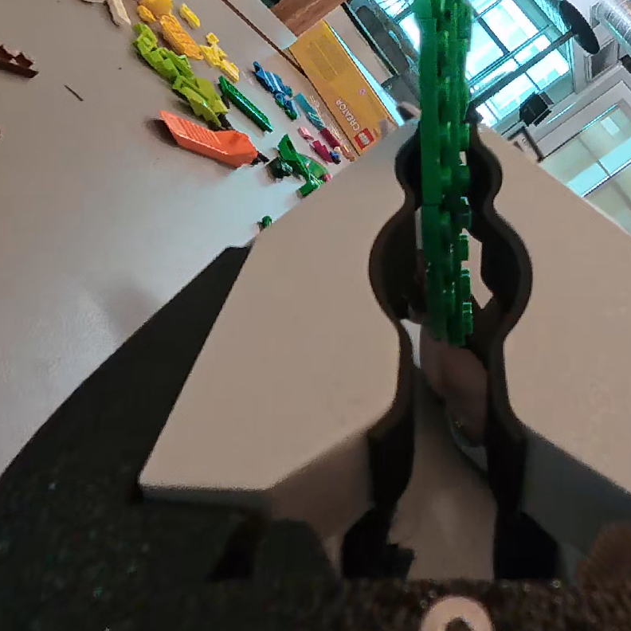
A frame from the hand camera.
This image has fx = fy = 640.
40 mm: is the point at (78,460) farther than that from the camera? (yes/no)
Answer: Yes.
Please tell me the depth of the point at (210,306) as seen from the camera. Give it in millimetres.
Answer: ~91 mm.
The point at (381,550) vs the point at (111,95), which is nearer the lens?
Answer: The point at (381,550).
What depth does the camera see the point at (60,119) at, in millimetres?
Answer: ~225 mm.
Find the depth of the point at (588,545). Give it in millimetres.
Answer: ~71 mm.
